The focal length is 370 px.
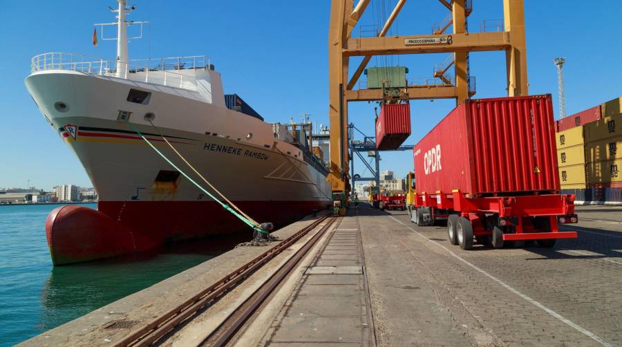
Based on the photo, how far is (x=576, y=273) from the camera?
707cm

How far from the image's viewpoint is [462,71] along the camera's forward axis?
2578 centimetres

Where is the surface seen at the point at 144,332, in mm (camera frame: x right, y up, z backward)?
(-1793, -1711, -4031)

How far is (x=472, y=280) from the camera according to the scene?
6605mm

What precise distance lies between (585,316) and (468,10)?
26108 millimetres

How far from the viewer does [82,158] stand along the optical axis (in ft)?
42.3

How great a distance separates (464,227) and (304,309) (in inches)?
256

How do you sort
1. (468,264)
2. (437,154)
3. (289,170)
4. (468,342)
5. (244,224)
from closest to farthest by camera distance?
(468,342) < (468,264) < (437,154) < (244,224) < (289,170)

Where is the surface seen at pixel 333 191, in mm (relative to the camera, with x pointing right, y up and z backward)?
(1504, -1180, -25016)

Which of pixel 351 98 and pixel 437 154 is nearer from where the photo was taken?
pixel 437 154

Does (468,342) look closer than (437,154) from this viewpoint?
Yes

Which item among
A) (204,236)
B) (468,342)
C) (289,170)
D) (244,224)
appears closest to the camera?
(468,342)

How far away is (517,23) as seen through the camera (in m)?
21.6

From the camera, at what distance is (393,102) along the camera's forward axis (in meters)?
25.1

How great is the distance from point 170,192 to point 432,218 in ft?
36.5

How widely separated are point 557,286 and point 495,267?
1.63 m

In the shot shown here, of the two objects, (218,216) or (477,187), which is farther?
(218,216)

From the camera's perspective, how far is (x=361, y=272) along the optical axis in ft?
24.4

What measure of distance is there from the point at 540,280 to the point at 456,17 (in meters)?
22.7

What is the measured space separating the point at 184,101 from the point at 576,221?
1307 centimetres

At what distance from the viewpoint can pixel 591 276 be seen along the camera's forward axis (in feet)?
22.1

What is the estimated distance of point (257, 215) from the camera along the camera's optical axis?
68.3ft

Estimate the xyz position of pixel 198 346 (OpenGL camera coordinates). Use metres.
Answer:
(-1.15, -1.76, -3.80)
